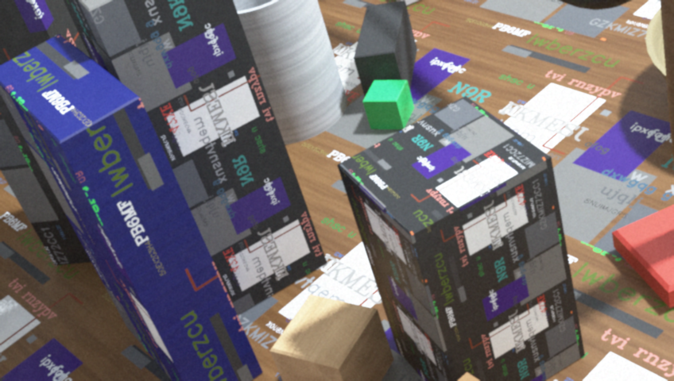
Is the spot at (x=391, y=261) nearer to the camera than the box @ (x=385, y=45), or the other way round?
spot at (x=391, y=261)
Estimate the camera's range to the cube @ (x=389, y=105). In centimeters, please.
70.2
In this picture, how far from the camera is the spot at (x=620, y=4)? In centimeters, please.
52.1
